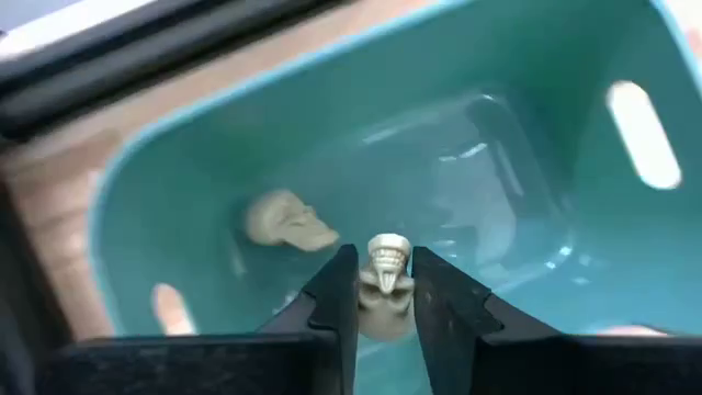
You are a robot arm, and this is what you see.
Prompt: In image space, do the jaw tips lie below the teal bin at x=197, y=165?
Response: Yes.

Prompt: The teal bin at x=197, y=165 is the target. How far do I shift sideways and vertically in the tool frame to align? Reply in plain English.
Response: Go 0.057 metres left and 0.029 metres up.

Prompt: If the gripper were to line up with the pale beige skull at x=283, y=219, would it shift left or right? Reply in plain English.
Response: Left for the pale beige skull at x=283, y=219.

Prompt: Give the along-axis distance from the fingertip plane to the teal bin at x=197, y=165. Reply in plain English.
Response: 0.006 metres in the pointing direction.

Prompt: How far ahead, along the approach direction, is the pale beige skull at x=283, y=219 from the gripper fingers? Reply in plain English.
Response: 0.020 metres from the fingertips.

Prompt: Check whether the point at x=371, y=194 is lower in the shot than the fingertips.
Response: No.

